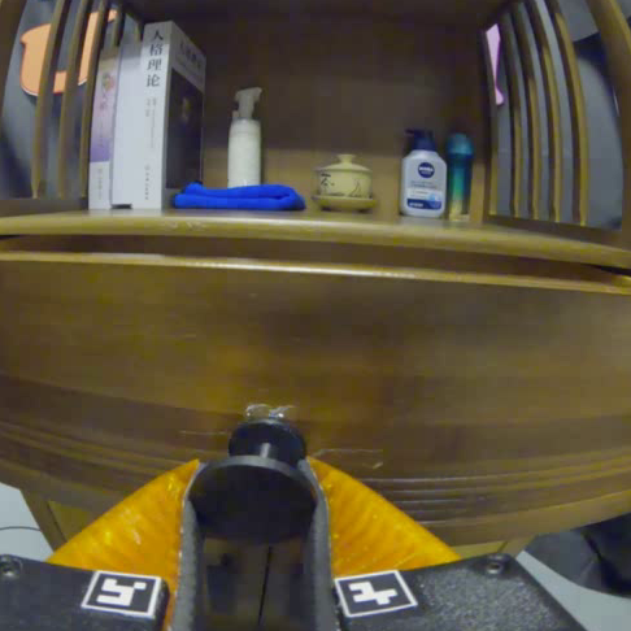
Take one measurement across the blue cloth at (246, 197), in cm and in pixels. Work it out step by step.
Actual size ≈ 14.0 cm
Opposite edges: (177, 196), (301, 198)
Apparent size = sqrt((301 - 177)^2 + (198 - 196)^2) = 124 px
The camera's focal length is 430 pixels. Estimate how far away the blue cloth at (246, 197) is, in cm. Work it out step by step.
Distance = focal length * actual size / apparent size = 430 * 14.0 / 124 = 48.5 cm
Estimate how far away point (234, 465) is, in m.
0.109
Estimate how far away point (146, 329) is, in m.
0.145
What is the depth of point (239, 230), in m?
0.263
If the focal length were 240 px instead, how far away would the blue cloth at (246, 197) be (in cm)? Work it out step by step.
Distance = focal length * actual size / apparent size = 240 * 14.0 / 124 = 27.1 cm
